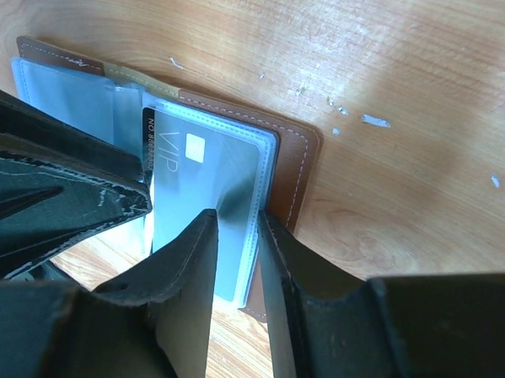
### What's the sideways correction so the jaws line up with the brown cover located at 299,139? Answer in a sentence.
The lateral shift required before the jaws line up with the brown cover located at 299,139 is 26 mm to the right.

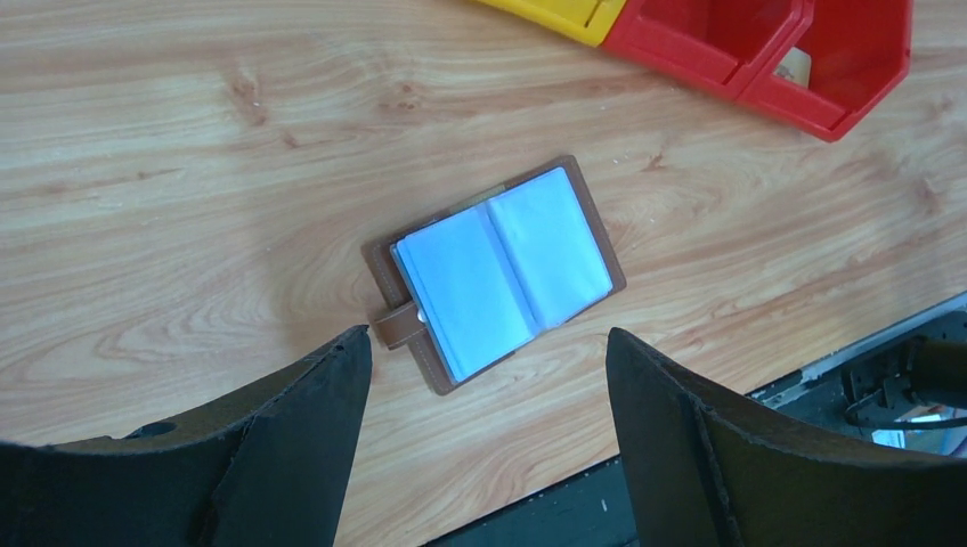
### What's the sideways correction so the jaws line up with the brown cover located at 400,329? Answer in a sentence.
The lateral shift required before the jaws line up with the brown cover located at 400,329 is 53 mm to the left.

